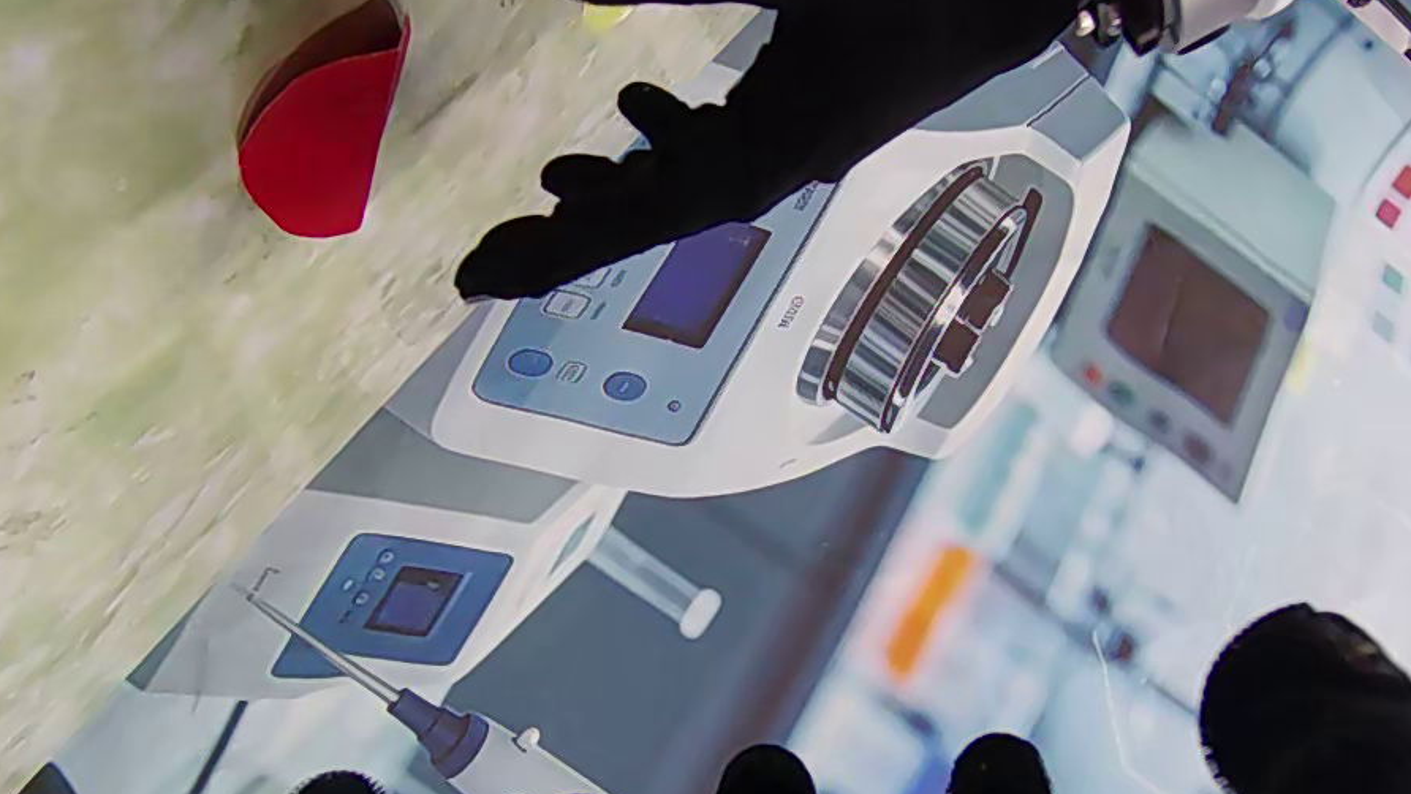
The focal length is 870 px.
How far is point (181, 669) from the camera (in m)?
0.53
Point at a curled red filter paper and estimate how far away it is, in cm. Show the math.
Location: (320, 122)
Edge pixels: (286, 232), (342, 14)
Span in the image = sqrt((342 - 286)^2 + (232 - 14)^2) = 225 px
True span: about 6.9 cm
Depth = focal length * true span / span in the image = 870 * 6.9 / 225 = 26.7 cm
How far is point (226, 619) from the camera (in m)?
0.54
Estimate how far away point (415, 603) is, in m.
0.57
